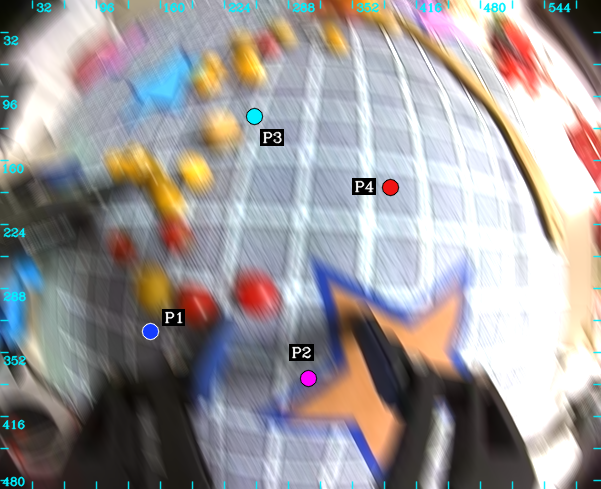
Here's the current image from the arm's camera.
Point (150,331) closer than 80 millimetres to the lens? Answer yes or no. no
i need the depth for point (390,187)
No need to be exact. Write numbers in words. one hundred thirty-one millimetres
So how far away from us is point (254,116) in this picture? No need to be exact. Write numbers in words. one hundred forty-six millimetres
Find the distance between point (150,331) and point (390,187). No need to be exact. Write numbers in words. one hundred eighty-six millimetres
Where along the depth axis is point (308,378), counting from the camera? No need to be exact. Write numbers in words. one hundred nineteen millimetres
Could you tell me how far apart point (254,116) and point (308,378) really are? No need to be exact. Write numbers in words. one hundred seventy-nine millimetres
